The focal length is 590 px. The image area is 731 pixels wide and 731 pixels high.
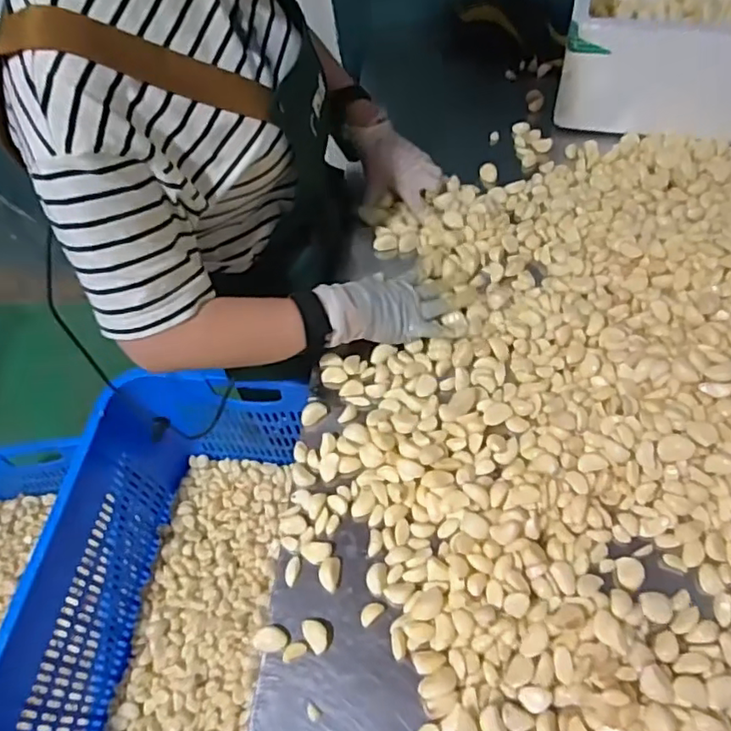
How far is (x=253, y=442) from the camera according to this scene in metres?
1.059

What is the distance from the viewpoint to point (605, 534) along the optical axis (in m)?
0.557

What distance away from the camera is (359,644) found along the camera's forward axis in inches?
20.71

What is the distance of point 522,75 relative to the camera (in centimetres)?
100.5

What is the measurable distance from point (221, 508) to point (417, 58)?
2.943 feet

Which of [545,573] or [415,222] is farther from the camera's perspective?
[415,222]

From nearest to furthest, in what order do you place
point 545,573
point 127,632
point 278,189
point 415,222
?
point 545,573 → point 278,189 → point 415,222 → point 127,632

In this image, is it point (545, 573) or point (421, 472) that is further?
point (421, 472)

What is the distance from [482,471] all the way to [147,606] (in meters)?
0.659

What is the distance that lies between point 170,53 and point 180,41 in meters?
0.023

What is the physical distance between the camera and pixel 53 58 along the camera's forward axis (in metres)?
0.473

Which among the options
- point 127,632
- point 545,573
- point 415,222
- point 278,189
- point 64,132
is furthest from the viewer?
point 127,632

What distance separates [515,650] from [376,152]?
2.035ft

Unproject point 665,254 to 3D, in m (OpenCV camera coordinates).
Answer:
(0.356, -0.131, 0.688)

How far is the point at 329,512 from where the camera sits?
0.596 metres

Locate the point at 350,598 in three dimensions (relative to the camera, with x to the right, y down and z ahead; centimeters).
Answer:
(-1.3, 21.6, 54.9)

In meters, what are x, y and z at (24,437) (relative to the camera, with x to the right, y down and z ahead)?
(-0.955, 0.202, 1.710)

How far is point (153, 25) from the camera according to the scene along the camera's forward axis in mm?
520

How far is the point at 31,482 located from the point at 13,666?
0.717 meters

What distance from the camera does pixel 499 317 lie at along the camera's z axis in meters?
0.708

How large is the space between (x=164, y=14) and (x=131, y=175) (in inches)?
5.71

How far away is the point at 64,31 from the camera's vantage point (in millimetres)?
480

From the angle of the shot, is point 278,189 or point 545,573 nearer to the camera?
point 545,573
